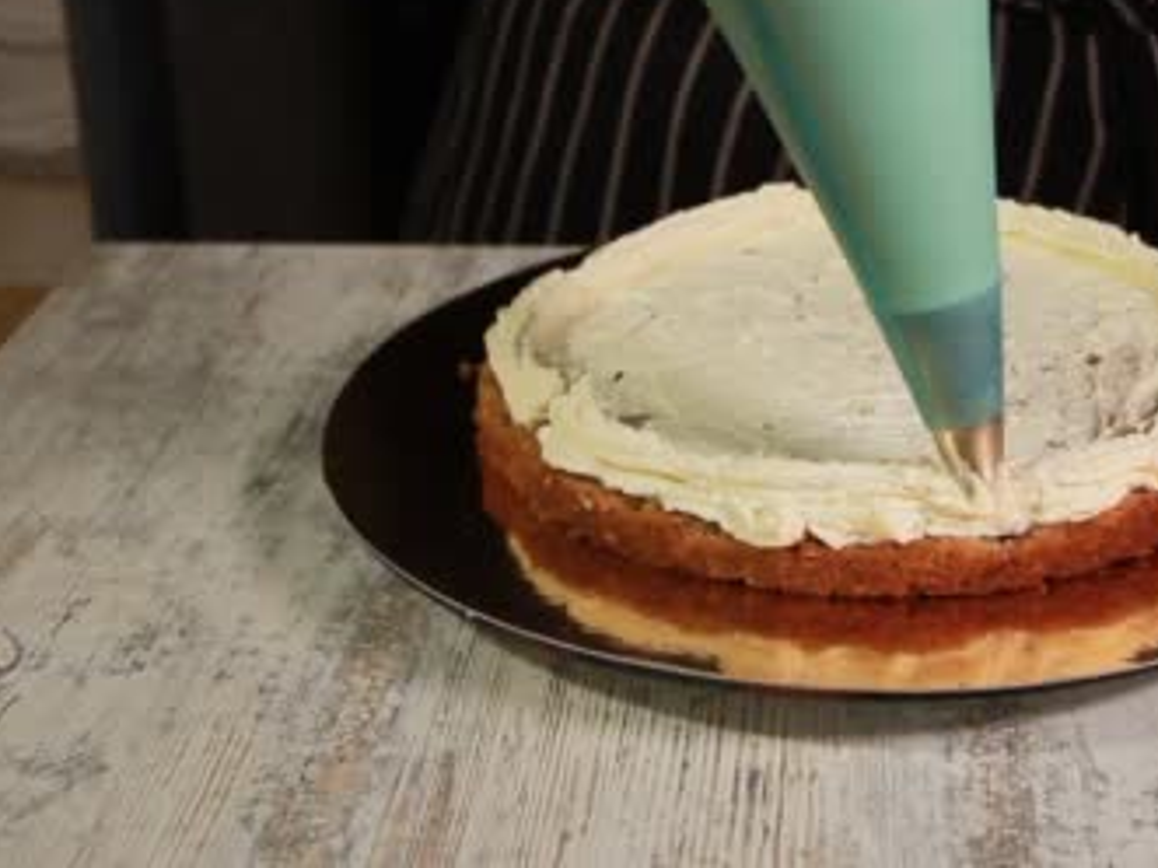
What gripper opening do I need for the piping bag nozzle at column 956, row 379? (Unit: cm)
2.1 cm

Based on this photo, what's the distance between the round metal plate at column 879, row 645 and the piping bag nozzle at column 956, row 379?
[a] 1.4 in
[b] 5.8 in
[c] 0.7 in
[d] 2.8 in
[d]

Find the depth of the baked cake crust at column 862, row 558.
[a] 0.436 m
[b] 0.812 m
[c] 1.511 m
[b]

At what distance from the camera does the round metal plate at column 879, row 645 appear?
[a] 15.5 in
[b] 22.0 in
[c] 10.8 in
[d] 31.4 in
[d]

